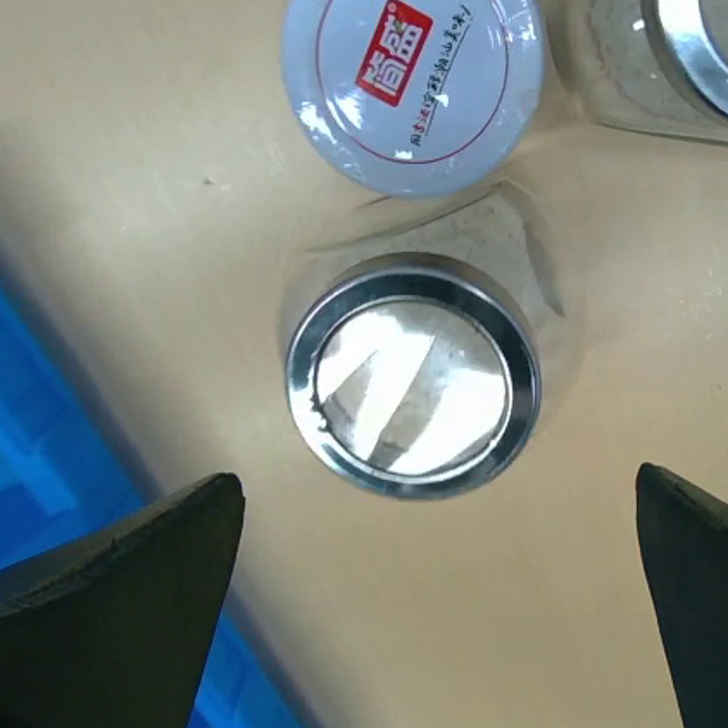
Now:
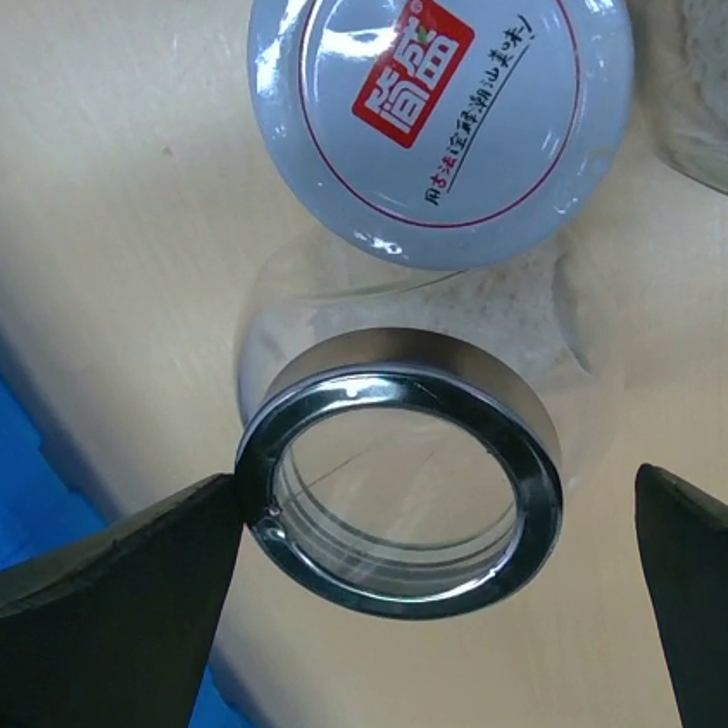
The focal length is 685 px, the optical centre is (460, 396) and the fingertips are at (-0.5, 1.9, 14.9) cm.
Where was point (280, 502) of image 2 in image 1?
[321, 399]
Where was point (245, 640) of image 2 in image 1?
[291, 633]
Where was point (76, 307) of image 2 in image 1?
[135, 324]
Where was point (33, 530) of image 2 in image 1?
[108, 511]
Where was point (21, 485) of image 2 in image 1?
[97, 474]
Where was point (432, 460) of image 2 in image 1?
[437, 351]
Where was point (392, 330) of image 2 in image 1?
[396, 254]
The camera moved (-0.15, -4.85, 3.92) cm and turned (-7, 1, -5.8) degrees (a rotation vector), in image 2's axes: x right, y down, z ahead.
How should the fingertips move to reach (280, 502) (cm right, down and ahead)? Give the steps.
Match in image 1: (321, 399)
Lens distortion: small
Corrected for the turn = (321, 399) rotated by (7, -1, 5.8) degrees = (312, 300)
Disparity in y = 300 - 502 = -202 px
Pixels from centre = 300 - 396 = -96 px
Depth = (focal length * move down - pixels from centre * move ahead) / disparity = (685 * (-4.85) - (-96) * 3.92) / (-202) = (-3322.25 - (-376.32)) / (-202) = -2945.93 / (-202) = 14.6 cm
Right of the camera = (x - centre x) * depth / focal length = (280 - 460) * 14.6 / 685 = -3.8 cm
Down from the camera = (y - centre y) * depth / focal length = (502 - 396) * 14.6 / 685 = 2.3 cm
Offset = (right, down, depth) - fingertips = (-3.8, 2.3, 14.6) - (-0.5, 1.9, 14.9) = (-3.3, 0.4, -0.3) cm
Between the fingers? maybe
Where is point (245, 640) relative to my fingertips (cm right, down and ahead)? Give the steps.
Match in image 1: (291, 633)
Lens distortion: small
Corrected for the turn = (291, 633) rotated by (7, -1, 5.8) degrees = (266, 526)
Disparity in y = 526 - 640 = -114 px
Pixels from centre = 526 - 396 = 130 px
Depth = (focal length * move down - pixels from centre * move ahead) / disparity = (685 * (-4.85) - 130 * 3.92) / (-114) = (-3322.25 - 509.6) / (-114) = -3831.85 / (-114) = 33.6 cm
Right of the camera = (x - centre x) * depth / focal length = (245 - 460) * 33.6 / 685 = -10.5 cm
Down from the camera = (y - centre y) * depth / focal length = (640 - 396) * 33.6 / 685 = 12.0 cm
Offset = (right, down, depth) - fingertips = (-10.5, 12.0, 33.6) - (-0.5, 1.9, 14.9) = (-10.0, 10.1, 18.7) cm
Between the fingers? no
